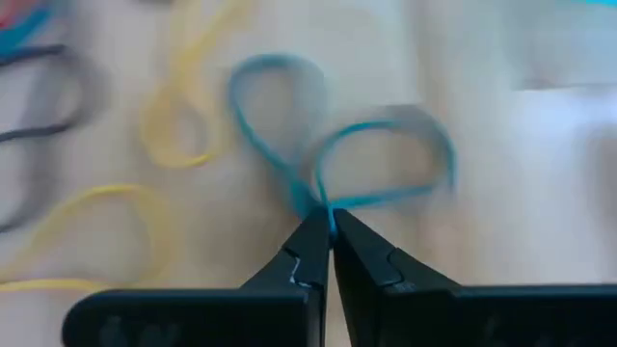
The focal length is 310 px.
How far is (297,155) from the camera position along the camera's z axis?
0.363ft

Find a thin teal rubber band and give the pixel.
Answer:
(337, 164)

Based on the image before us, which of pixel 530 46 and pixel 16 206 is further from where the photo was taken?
pixel 530 46

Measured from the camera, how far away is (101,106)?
0.345ft

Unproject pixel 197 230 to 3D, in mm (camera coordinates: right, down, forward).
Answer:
(-37, 20, 106)

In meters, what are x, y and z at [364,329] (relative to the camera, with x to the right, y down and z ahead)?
(0.013, 0.036, 0.072)

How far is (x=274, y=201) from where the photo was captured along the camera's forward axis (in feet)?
0.36

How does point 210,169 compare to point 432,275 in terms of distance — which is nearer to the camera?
point 432,275

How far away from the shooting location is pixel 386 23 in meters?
0.12

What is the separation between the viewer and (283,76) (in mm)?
112

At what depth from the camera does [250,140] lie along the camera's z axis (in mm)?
109

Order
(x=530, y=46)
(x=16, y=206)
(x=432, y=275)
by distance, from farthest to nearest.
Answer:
(x=530, y=46) → (x=16, y=206) → (x=432, y=275)

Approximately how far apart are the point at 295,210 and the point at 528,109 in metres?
0.10

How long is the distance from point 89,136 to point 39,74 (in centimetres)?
2.6

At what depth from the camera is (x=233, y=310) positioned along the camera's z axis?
3.4 centimetres

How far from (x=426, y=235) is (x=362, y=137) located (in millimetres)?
42

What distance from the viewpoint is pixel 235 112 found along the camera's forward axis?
11.0cm

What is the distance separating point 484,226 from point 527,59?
0.223ft
